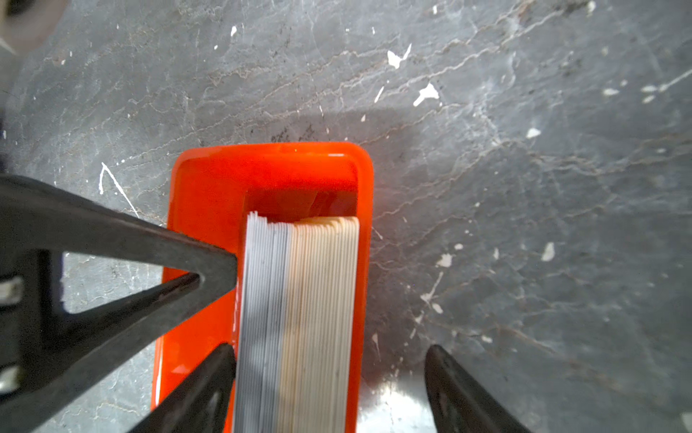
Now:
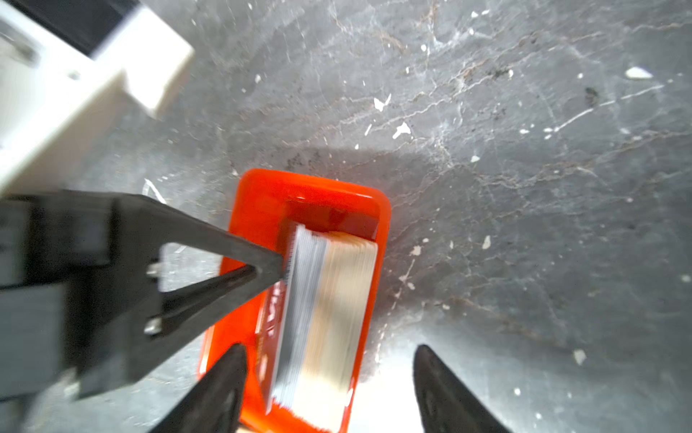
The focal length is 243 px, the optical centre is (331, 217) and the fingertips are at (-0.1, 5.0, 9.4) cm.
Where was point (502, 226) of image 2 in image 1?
[573, 229]
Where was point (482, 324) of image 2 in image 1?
[540, 366]
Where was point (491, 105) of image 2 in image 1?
[560, 54]
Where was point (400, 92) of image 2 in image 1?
[425, 41]
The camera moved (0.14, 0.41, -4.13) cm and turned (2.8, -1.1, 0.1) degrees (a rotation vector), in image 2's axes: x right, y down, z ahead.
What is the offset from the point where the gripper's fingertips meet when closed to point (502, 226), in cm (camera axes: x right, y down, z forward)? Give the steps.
Same point in image 1: (573, 229)
Lens distortion: small
Corrected for the turn = (573, 229) rotated by (-2.8, 1.1, -0.1) degrees = (583, 241)
Disparity in x = 583 − 502 = 81 px
Pixels from centre = 583 − 331 = 252 px
Depth = (focal length × move right − pixels from centre × move ahead) ÷ disparity = (243 × 0.14 − 252 × (-4.13)) ÷ 81 = (34.02 − (-1040.76)) ÷ 81 = 1074.78 ÷ 81 = 13.3 cm
Right of the camera = (x − centre x) × depth ÷ focal length = (502 − 331) × 13.3 ÷ 243 = 9.4 cm
Down from the camera = (y − centre y) × depth ÷ focal length = (226 − 217) × 13.3 ÷ 243 = 0.5 cm
From the fingertips = (right, down, depth) − fingertips = (9.4, 0.5, 13.3) − (-0.1, 5.0, 9.4) = (9.5, -4.5, 3.9) cm
If I closed now, would that point be between the fingertips? no
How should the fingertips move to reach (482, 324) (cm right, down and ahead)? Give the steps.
Same point in image 1: (540, 366)
Lens distortion: small
Corrected for the turn = (540, 366) rotated by (-2.8, 1.1, -0.1) degrees = (556, 385)
Disparity in x = 556 − 482 = 74 px
Pixels from centre = 556 − 331 = 225 px
Depth = (focal length × move right − pixels from centre × move ahead) ÷ disparity = (243 × 0.14 − 225 × (-4.13)) ÷ 74 = (34.02 − (-929.25)) ÷ 74 = 963.27 ÷ 74 = 13.0 cm
Right of the camera ≈ 8.1 cm
Down from the camera ≈ 5.4 cm
From the fingertips = (right, down, depth) − fingertips = (8.1, 5.4, 13.0) − (-0.1, 5.0, 9.4) = (8.2, 0.4, 3.6) cm
If I closed now, would that point be between the fingertips? no
